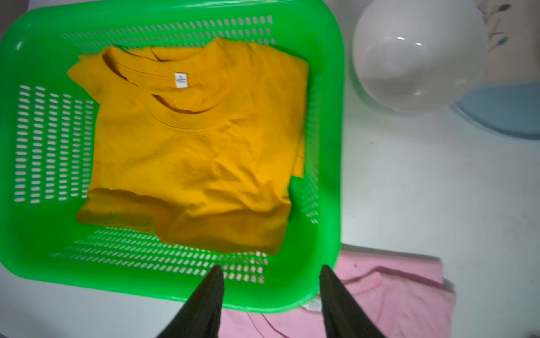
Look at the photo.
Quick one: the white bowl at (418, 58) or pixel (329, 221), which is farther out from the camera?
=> the white bowl at (418, 58)
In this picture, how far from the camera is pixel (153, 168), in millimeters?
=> 255 mm
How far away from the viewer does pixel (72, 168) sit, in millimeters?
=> 259 mm
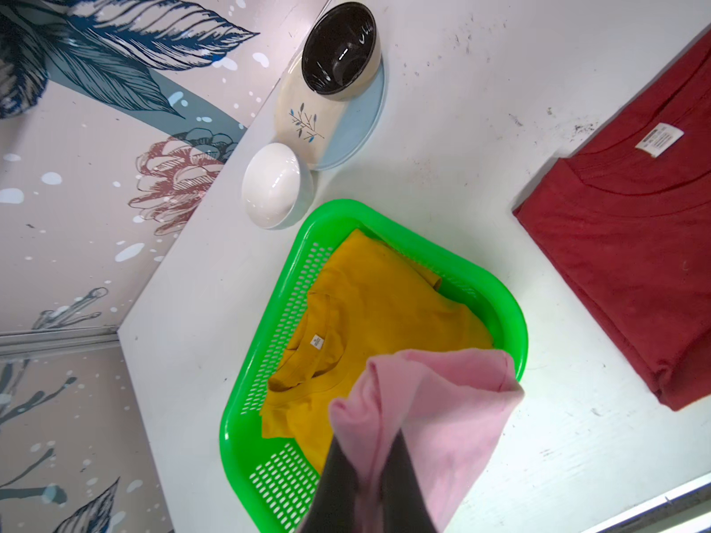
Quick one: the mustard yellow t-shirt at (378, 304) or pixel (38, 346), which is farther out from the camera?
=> pixel (38, 346)
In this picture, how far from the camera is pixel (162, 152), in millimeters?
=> 564 mm
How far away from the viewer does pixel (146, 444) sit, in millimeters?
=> 707 mm
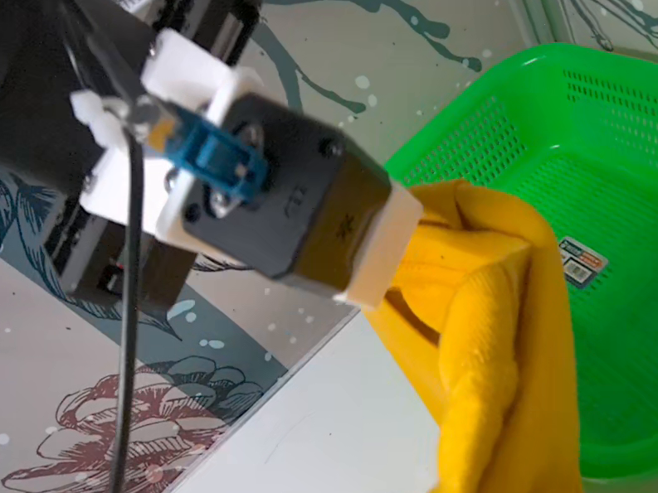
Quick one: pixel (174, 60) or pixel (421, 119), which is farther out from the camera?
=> pixel (421, 119)
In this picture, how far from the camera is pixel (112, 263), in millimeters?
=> 175 mm
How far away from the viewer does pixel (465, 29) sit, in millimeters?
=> 568 mm
